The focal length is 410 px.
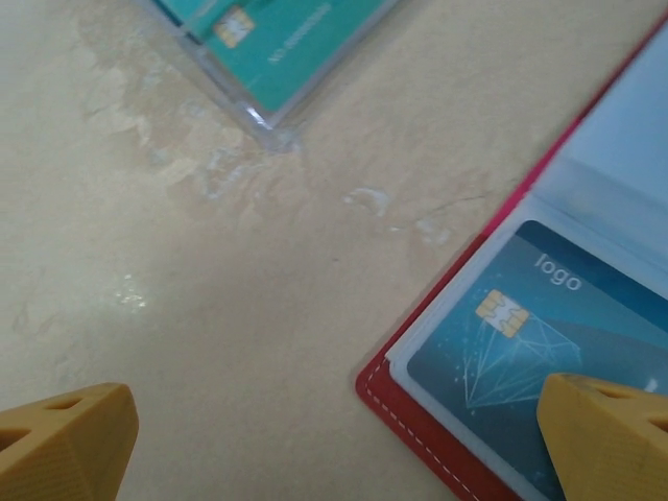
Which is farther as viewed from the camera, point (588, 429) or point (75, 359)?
point (75, 359)

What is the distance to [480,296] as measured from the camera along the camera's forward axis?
0.356ft

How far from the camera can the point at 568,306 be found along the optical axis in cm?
10.1

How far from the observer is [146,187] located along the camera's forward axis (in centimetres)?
16.0

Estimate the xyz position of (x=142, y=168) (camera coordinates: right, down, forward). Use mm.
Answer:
(-76, -32, 163)

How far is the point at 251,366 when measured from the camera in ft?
0.42

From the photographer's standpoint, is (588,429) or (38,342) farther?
(38,342)

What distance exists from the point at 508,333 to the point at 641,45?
0.10m

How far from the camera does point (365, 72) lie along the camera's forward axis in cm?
14.6

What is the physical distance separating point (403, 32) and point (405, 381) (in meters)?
0.12

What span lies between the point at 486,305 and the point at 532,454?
0.04 m

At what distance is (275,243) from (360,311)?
37mm

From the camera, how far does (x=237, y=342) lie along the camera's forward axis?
0.432ft

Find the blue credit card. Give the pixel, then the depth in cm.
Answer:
(522, 334), 10.2 cm

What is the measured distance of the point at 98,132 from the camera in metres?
0.18

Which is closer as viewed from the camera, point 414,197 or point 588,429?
point 588,429

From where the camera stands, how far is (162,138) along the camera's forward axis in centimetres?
16.5

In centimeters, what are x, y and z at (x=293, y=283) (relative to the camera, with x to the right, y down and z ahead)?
(-1.2, 1.1, 13.2)

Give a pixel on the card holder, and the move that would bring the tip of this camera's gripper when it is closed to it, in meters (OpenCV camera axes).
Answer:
(418,419), offset (0.022, 0.011, 0.013)
